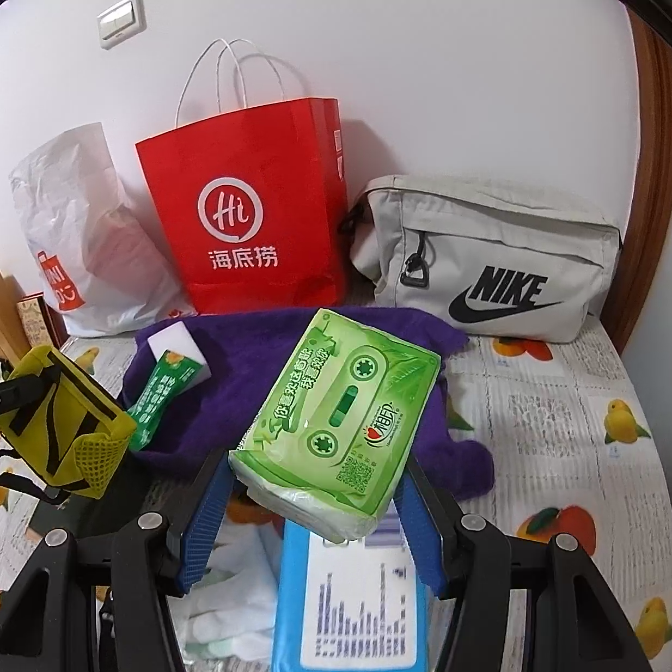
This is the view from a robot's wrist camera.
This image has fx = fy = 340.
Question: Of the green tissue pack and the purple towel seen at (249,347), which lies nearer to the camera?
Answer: That would be the green tissue pack.

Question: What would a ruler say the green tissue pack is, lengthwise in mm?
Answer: It's 76 millimetres long.

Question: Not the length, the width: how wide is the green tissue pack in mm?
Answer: roughly 52 millimetres

